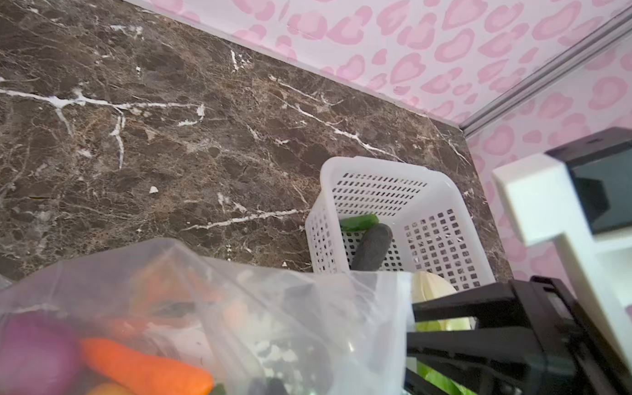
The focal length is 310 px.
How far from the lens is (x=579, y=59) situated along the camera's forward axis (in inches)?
29.49

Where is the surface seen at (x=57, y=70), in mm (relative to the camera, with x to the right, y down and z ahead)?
(-314, -146, 336)

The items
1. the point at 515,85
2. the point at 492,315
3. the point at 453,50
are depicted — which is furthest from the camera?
the point at 515,85

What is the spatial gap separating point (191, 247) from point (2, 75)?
27.7 cm

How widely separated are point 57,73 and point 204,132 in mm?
184

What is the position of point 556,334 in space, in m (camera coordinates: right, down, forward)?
(0.107, 0.059, 0.157)

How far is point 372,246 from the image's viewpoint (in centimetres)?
45.6

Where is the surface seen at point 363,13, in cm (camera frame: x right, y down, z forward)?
(7.6, -30.3, 58.8)

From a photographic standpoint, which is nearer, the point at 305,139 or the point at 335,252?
the point at 335,252

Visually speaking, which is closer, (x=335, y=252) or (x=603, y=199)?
(x=603, y=199)

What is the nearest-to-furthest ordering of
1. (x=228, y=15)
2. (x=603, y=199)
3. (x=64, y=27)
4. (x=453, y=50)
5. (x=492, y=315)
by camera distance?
(x=603, y=199) < (x=492, y=315) < (x=64, y=27) < (x=228, y=15) < (x=453, y=50)

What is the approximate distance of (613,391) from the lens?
13.3cm

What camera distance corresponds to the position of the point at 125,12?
0.43m

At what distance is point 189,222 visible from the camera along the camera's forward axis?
1.168 ft

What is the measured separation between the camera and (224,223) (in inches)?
15.08

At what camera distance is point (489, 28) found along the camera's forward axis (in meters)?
0.68

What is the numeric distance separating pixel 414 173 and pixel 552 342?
1.104ft

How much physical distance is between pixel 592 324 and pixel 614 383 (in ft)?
0.10

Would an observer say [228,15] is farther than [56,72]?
Yes

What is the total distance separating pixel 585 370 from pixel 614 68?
2.613ft

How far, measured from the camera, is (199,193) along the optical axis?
37.9cm

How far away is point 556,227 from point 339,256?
8.26 inches

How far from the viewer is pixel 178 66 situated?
1.454ft
